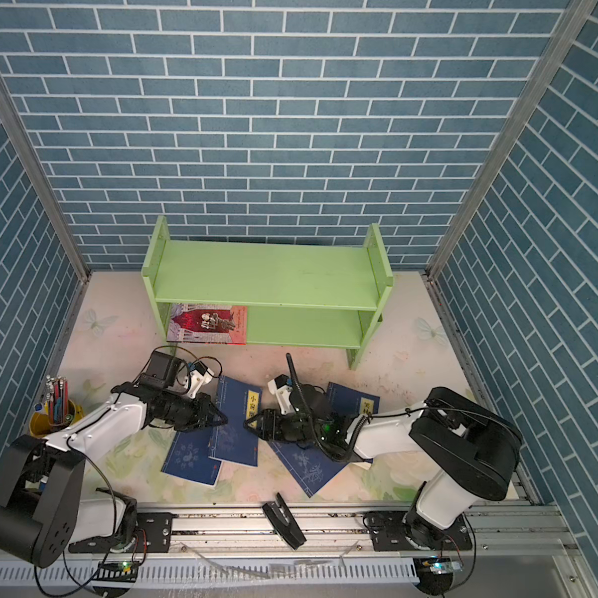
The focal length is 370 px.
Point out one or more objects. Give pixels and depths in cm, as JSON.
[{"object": "black stapler", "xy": [280, 517], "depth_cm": 76.0}]
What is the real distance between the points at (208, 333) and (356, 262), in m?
0.403
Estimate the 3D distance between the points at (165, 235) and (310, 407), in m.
0.543
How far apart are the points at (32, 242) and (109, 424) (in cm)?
69.0
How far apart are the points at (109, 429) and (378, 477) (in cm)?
61.3
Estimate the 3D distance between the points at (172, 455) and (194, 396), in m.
0.177
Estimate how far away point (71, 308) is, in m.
1.217
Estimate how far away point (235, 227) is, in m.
1.146
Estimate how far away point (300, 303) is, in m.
0.796
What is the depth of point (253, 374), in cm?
99.8
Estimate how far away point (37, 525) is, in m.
0.417
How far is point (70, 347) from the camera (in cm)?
107.7
